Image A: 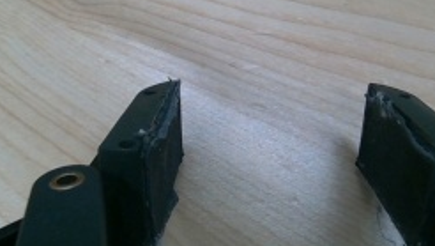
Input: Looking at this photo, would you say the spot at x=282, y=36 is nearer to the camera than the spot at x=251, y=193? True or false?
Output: false
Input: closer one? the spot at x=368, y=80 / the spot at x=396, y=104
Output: spot at x=396, y=104
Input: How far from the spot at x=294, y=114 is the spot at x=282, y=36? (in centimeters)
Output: 3.0
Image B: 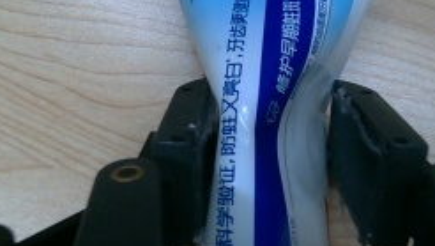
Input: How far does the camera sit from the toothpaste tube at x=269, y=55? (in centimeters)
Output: 8.1
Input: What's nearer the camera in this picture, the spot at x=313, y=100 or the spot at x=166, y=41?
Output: spot at x=313, y=100
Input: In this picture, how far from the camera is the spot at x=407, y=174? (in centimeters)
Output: 6.9
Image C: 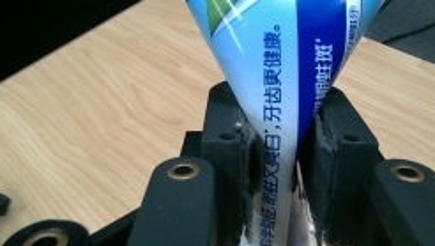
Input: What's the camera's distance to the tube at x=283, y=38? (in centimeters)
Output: 7.8
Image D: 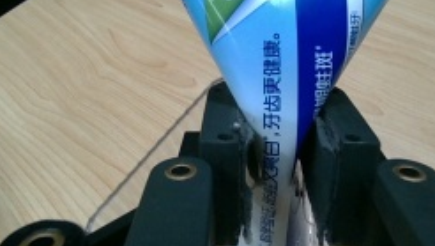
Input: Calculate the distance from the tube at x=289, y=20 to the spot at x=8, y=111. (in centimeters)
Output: 36.2
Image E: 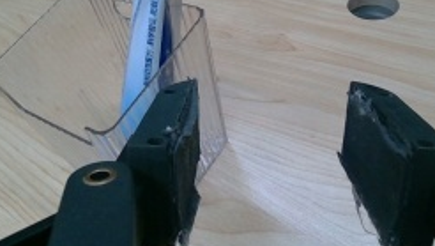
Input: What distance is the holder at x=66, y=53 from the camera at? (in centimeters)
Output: 27.2
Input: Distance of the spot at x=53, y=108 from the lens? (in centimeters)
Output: 27.5
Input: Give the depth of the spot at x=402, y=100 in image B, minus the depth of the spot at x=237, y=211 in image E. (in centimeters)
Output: -14.9
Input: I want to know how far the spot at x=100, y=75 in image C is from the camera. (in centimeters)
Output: 49.3
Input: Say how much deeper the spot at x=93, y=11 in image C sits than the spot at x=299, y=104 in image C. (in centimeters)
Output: 73.5
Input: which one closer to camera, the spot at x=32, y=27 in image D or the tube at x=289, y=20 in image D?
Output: tube at x=289, y=20 in image D
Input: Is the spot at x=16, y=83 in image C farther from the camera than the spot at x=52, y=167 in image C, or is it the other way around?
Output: spot at x=16, y=83 in image C
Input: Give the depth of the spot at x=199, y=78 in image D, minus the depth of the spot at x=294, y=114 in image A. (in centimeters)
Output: 22.6
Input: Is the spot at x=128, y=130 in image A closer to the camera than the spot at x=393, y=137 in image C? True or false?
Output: true
